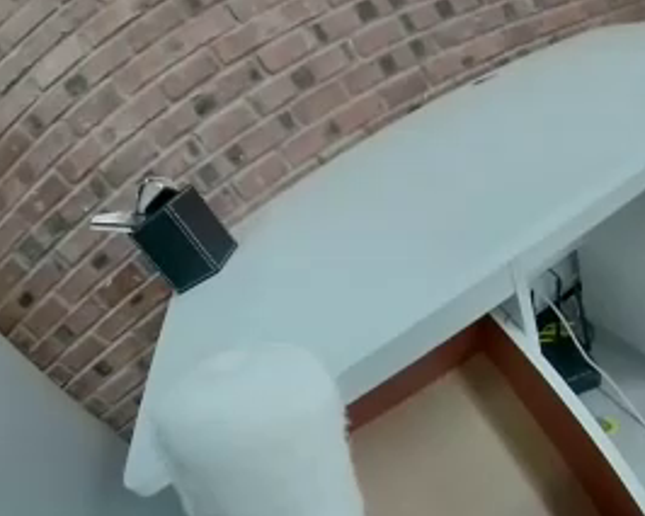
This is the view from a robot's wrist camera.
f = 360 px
Which is farther from the spot the photo was taken from, the spot at (x=246, y=236) or the spot at (x=495, y=318)? Answer in a sentence.
=> The farther one is the spot at (x=246, y=236).
How far are the spot at (x=505, y=497) and the open wooden drawer at pixel (x=486, y=456) from each other? Answer in a sentence.
=> My estimate is 5.1 centimetres.
Straight-line distance, the spot at (x=498, y=408) to the spot at (x=246, y=127)? Tell me briefly.
=> ~65.8 centimetres
Under 50 centimetres from the camera, the open wooden drawer at pixel (x=486, y=456)?
=> Yes.
What's the camera's distance to the spot at (x=505, y=497)? Answer in a sentence.
=> The camera is 31.1 centimetres from the spot at (x=505, y=497).
Tell me the distance from the viewpoint to the spot at (x=498, y=408). Answer in a sentence.
=> It's about 37.7 centimetres away.
Tell me how far into the scene the spot at (x=246, y=127) sits, measured from the camera. Tell me briefly.
=> Approximately 73.4 centimetres.
